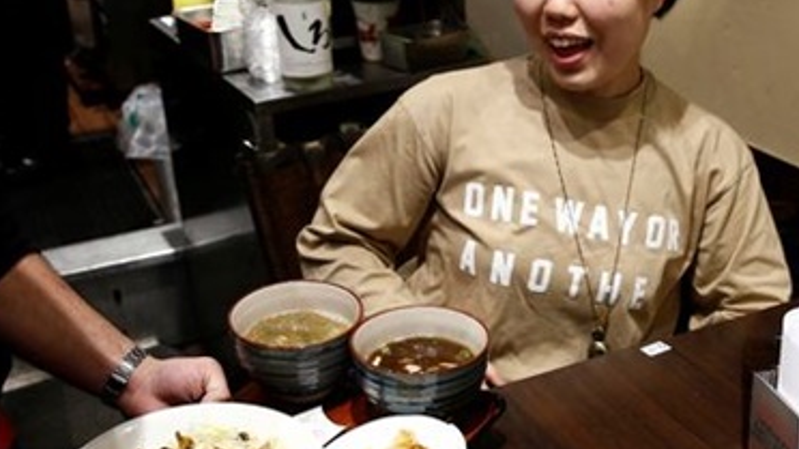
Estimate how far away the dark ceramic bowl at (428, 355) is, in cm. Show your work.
Edge pixels: (352, 361), (487, 361)
True size: about 17.5 cm
Size in pixels = 487 - 352 = 135 px
Focal length: about 1000 px
Distance from the camera = focal length * true size / size in pixels = 1000 * 17.5 / 135 = 129.6 cm
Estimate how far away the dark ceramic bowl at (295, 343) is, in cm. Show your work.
Edge pixels: (227, 317), (362, 317)
True size: about 18.1 cm
Size in pixels = 362 - 227 = 135 px
Distance from the camera = focal length * true size / size in pixels = 1000 * 18.1 / 135 = 134.1 cm
